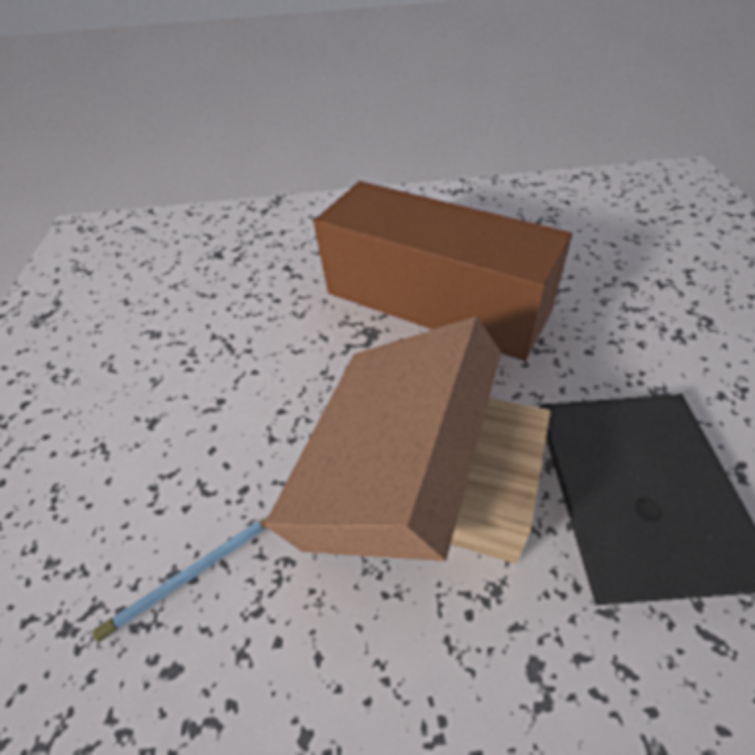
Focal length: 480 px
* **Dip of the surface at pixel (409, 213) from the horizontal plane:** 0°
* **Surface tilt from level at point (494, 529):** 89°
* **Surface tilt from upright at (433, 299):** 0°
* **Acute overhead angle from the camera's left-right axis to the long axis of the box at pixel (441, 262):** 31°
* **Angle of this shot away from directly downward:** 40°
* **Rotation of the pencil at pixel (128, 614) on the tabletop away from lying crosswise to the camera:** 36°
